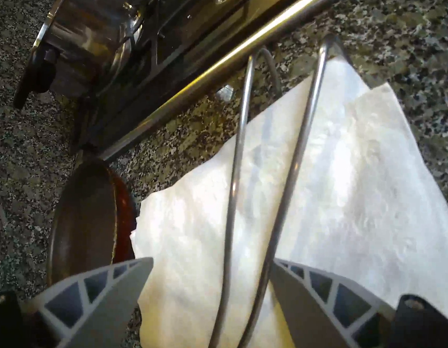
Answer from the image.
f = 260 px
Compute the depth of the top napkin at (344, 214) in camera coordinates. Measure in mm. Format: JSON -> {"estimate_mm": 97}
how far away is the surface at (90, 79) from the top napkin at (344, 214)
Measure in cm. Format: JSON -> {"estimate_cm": 35.0}
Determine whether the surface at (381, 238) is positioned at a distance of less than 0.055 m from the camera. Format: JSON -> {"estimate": false}
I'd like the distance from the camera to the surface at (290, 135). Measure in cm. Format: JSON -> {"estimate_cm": 11.9}
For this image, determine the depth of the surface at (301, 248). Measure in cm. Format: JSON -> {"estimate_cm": 10.6}
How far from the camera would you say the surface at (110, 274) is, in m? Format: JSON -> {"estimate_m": 0.088}
